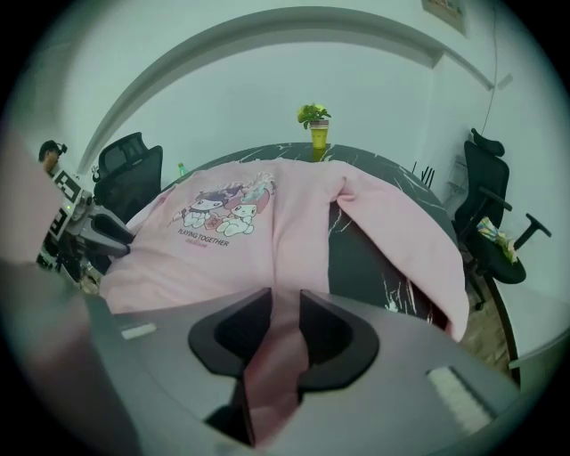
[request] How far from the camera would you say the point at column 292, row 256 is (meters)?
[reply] 0.135 meters.
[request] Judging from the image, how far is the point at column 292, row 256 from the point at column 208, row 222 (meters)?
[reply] 0.142 meters.
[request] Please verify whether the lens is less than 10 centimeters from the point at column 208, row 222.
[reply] No.
